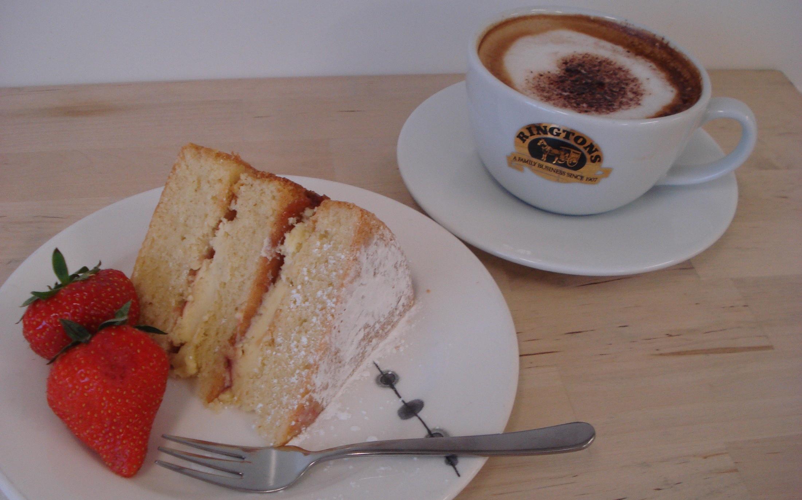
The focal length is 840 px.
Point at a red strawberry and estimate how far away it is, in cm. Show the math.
Pixel: (110, 390)
Opposite edges: (104, 324), (121, 475)
Apparent span = sqrt((121 - 104)^2 + (475 - 324)^2) = 152 px
Actual span: about 5.0 cm
Depth = focal length * actual span / apparent span = 840 * 5.0 / 152 = 27.6 cm
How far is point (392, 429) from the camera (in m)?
0.29
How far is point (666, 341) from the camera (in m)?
0.35
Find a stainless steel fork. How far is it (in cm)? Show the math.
Pixel: (297, 461)
Opposite edges: (159, 464), (595, 435)
Apparent span = sqrt((595 - 159)^2 + (464 - 435)^2) = 437 px
Actual span: about 14.5 cm
Depth = focal length * actual span / apparent span = 840 * 14.5 / 437 = 27.9 cm
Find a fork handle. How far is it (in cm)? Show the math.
Pixel: (478, 444)
Opposite edges: (314, 458), (593, 437)
Apparent span = sqrt((593 - 314)^2 + (458 - 437)^2) = 280 px
Actual span: about 9.2 cm
Depth = focal length * actual span / apparent span = 840 * 9.2 / 280 = 27.6 cm
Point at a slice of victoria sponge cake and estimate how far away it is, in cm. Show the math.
Pixel: (266, 286)
Opposite edges: (163, 193), (353, 371)
Apparent span = sqrt((353 - 163)^2 + (371 - 193)^2) = 260 px
Actual span: about 10.0 cm
Depth = focal length * actual span / apparent span = 840 * 10.0 / 260 = 32.3 cm
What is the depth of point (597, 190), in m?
0.36
